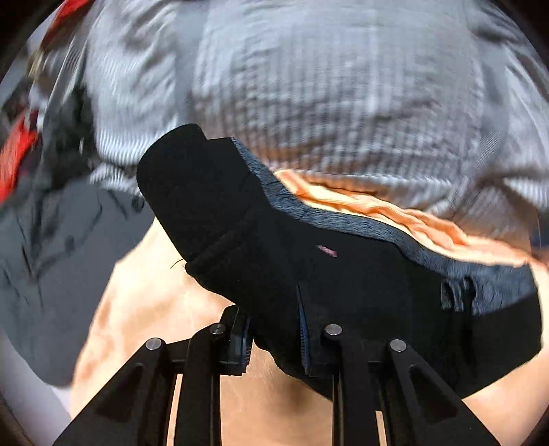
viewer distance to the spot at (x=289, y=143): 23.7 cm
grey striped blanket pixel: (x=309, y=86)
peach sheet (x, y): (x=154, y=302)
